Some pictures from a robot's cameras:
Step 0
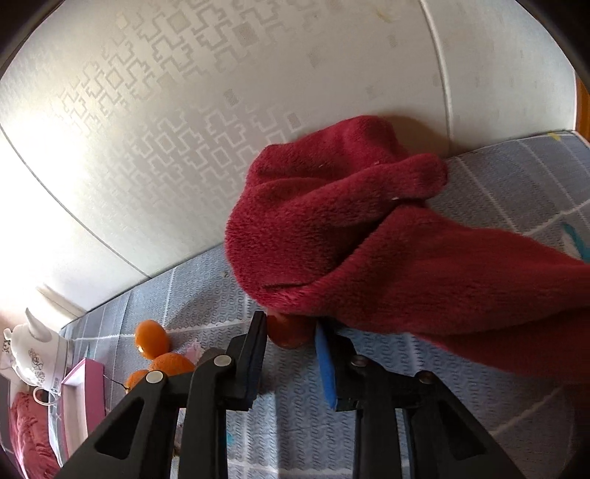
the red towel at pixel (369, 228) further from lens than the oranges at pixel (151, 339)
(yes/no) no
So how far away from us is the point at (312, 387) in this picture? 11.4 centimetres
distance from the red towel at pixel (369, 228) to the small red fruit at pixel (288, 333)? 6.5 centimetres
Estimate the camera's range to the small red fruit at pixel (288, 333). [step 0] 10.9 centimetres
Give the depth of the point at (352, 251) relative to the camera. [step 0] 10.1 centimetres
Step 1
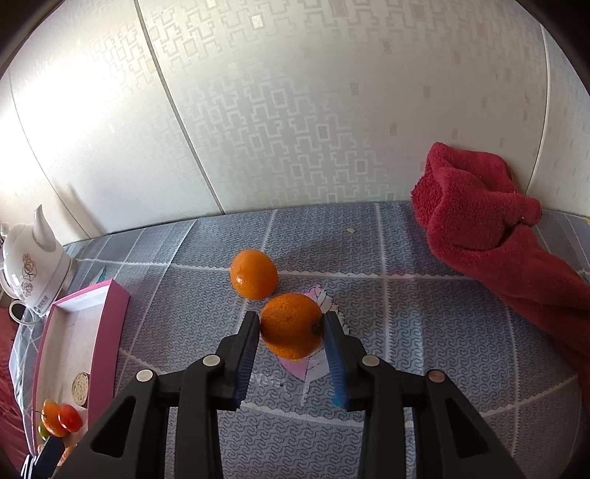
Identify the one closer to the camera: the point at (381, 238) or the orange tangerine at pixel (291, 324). the orange tangerine at pixel (291, 324)
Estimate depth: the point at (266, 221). 23.0 centimetres
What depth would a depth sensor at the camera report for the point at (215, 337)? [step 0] 16.4 centimetres
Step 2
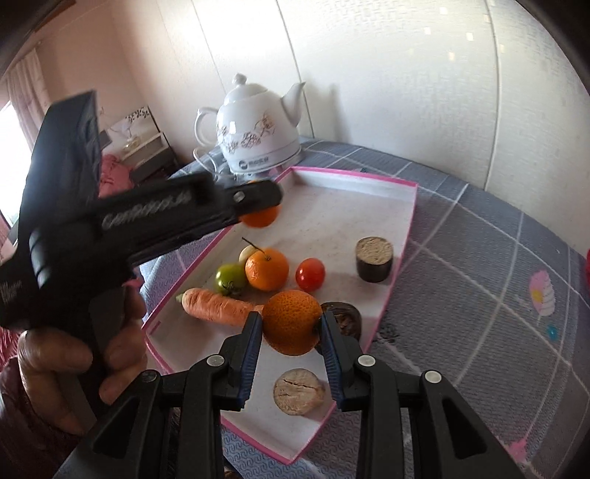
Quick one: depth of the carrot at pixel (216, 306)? 19.0 centimetres
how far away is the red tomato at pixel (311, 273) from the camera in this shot 19.3 centimetres
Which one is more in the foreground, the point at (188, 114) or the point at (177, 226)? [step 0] the point at (188, 114)
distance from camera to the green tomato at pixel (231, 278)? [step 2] 20.7 centimetres
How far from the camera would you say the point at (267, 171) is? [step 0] 12.8 centimetres
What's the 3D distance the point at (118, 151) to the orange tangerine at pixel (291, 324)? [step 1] 29.4 centimetres
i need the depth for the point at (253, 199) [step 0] 10.6 centimetres
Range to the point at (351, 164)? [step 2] 35.3 centimetres
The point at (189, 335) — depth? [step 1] 16.3 centimetres
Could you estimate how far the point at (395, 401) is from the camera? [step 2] 5.5 centimetres
